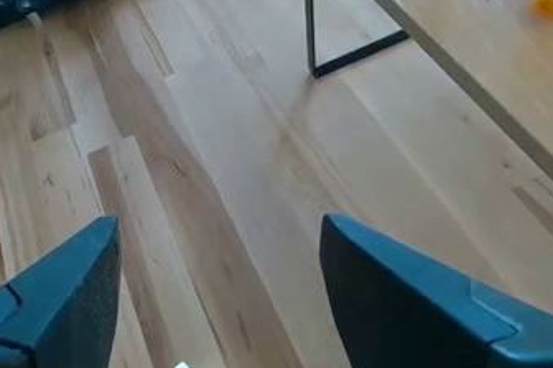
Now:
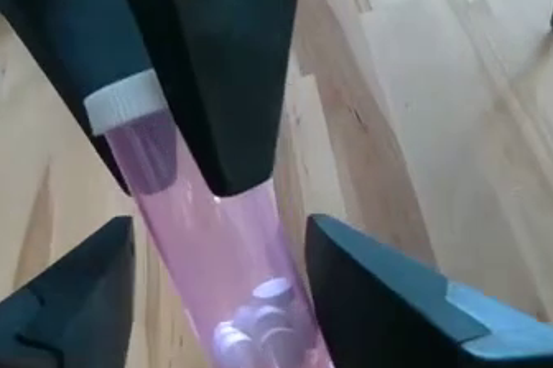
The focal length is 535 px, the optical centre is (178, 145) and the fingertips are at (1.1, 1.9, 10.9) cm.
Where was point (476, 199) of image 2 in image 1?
[279, 216]
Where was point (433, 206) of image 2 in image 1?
[247, 229]
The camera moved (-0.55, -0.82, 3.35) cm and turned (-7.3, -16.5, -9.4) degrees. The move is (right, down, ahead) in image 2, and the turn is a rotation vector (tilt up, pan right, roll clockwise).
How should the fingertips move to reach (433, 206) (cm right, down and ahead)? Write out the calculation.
Match in image 1: (247, 229)
Lens distortion: small
Without the rotation = (247, 229) rotated by (7.3, 16.5, 9.4) degrees = (401, 188)
Parallax in x = 401 - 433 = -32 px
Pixels from centre = 401 - 178 = 223 px
Depth = (focal length * move right - pixels from centre * move ahead) / parallax = (535 * (-0.55) - 223 * 3.35) / (-32) = (-294.25 - 747.05) / (-32) = -1041.3 / (-32) = 32.5 cm
Right of the camera = (x - centre x) * depth / focal length = (433 - 178) * 32.5 / 535 = 15.5 cm
Down from the camera = (y - centre y) * depth / focal length = (206 - 145) * 32.5 / 535 = 3.7 cm
From the fingertips = (right, down, depth) - fingertips = (15.5, 3.7, 32.5) - (1.1, 1.9, 10.9) = (14.4, 1.8, 21.6) cm
Would the fingertips close on that exact spot? no
